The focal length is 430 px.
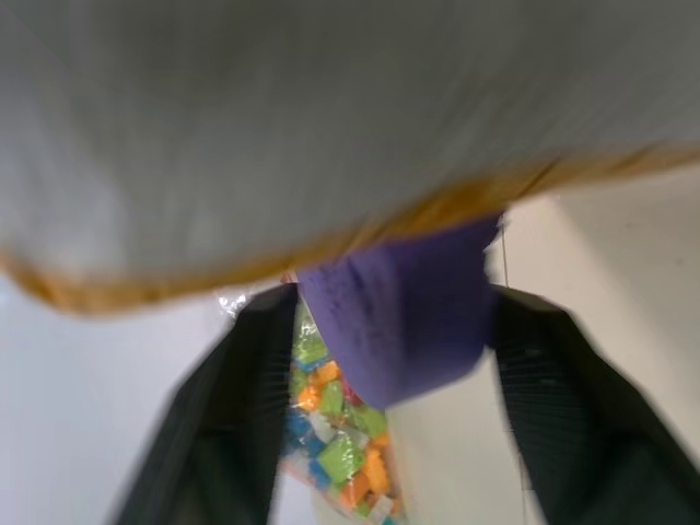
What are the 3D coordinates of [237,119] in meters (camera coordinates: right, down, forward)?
(-0.014, -0.018, 0.054)

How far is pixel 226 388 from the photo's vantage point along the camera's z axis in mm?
68

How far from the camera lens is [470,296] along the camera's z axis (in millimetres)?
84

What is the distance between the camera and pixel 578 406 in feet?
0.221

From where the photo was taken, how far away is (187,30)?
0.156ft

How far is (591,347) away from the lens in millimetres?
73

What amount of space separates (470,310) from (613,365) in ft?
0.085

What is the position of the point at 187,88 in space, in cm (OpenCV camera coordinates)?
(-1.9, -2.1, 5.0)

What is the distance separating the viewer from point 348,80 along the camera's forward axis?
5.4cm

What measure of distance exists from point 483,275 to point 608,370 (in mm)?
26

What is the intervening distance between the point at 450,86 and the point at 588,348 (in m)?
0.049

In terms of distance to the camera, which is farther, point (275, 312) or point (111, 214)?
point (275, 312)

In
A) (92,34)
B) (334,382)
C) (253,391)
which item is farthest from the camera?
(334,382)

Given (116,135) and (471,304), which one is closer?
(116,135)

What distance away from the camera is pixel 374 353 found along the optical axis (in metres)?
0.089

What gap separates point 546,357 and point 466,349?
0.020 m

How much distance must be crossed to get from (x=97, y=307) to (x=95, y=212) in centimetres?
1.8

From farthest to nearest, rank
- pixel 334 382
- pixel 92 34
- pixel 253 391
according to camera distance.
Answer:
1. pixel 334 382
2. pixel 253 391
3. pixel 92 34

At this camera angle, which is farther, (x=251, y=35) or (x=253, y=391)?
(x=253, y=391)

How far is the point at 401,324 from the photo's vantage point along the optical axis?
0.271 ft

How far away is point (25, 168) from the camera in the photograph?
2.03 inches

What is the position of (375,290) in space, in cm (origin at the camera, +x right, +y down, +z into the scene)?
(0.5, 0.5, 7.9)

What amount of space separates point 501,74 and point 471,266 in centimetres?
3.4
